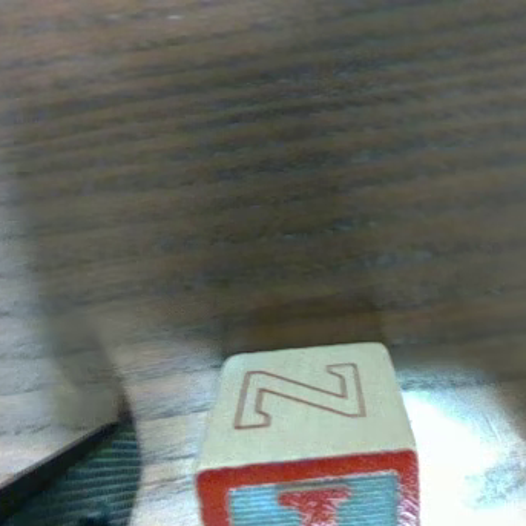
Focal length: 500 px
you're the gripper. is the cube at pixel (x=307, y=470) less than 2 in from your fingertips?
yes
